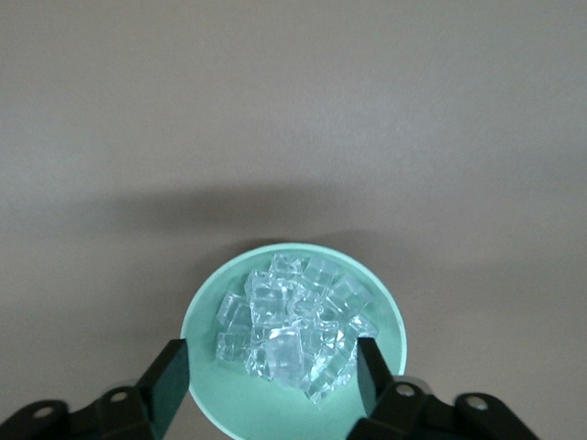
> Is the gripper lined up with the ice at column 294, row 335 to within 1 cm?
no
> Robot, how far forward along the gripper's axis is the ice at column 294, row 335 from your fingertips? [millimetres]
74 mm along the approach axis.
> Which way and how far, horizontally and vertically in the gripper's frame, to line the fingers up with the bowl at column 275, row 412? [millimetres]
Move 2 mm left and 80 mm down.
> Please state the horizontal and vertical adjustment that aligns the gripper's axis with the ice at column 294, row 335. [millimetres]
The gripper should go 11 mm right and 26 mm down.
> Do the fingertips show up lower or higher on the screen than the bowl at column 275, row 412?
In the picture, the fingertips appear higher than the bowl at column 275, row 412.
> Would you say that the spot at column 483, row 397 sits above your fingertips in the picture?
No.
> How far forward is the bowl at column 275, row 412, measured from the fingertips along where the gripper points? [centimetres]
That'd be 7.0 cm.
